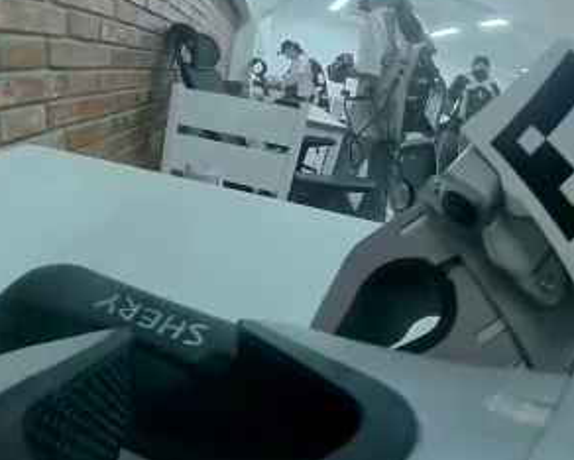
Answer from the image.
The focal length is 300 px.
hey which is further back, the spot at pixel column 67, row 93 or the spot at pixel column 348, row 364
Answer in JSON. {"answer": "spot at pixel column 67, row 93"}
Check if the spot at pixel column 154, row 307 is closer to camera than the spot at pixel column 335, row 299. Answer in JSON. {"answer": true}
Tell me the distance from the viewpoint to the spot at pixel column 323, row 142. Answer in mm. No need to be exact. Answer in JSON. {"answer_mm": 1381}
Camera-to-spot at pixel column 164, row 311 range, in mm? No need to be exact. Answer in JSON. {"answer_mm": 108}
